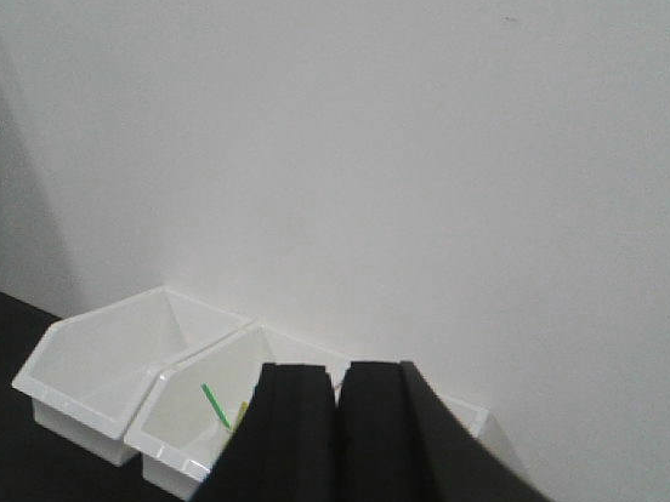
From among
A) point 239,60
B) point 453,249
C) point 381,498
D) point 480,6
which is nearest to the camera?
point 381,498

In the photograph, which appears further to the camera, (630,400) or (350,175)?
(350,175)

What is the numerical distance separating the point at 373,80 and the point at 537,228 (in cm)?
24.5

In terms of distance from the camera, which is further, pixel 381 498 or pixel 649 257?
pixel 649 257

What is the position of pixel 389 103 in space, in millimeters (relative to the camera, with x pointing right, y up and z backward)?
(62, 167, -676)

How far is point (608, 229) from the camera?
60.6 cm

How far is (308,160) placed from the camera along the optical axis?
2.397 ft

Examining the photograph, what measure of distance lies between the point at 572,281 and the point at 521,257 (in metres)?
0.056

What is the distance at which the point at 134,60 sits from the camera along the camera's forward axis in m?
0.814

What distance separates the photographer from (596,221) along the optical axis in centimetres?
60.9

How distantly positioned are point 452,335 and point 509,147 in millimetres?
222

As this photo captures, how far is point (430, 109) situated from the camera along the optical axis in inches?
25.92

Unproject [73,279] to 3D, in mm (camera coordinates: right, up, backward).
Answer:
(-407, -45, -938)

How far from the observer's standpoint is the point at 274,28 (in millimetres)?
719

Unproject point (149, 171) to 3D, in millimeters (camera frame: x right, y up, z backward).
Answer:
(-257, 111, -837)

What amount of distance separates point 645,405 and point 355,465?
631 mm

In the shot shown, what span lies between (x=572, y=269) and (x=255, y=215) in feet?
1.269

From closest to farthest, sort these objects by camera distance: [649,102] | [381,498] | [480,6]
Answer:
[381,498]
[649,102]
[480,6]

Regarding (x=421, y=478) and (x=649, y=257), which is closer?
(x=421, y=478)

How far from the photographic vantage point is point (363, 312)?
737mm

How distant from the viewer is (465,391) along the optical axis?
27.57 inches

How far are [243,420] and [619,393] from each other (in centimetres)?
62.3

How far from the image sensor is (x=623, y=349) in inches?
24.42
